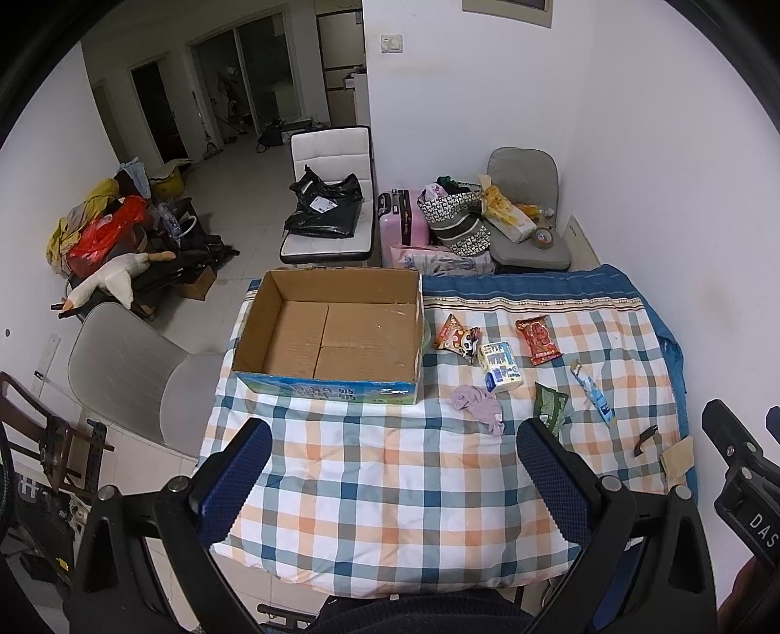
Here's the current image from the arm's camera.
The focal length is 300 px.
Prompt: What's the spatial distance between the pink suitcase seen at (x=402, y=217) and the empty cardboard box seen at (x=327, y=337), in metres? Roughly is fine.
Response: 0.81 meters

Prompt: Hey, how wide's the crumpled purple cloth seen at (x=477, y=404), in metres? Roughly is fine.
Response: 0.06 meters

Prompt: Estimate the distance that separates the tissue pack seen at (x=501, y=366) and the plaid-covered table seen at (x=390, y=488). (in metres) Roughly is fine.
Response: 0.29 meters

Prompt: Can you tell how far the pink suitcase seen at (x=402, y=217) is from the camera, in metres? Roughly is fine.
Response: 1.22 meters

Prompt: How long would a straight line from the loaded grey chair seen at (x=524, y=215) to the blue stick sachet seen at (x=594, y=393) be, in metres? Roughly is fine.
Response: 0.93 meters

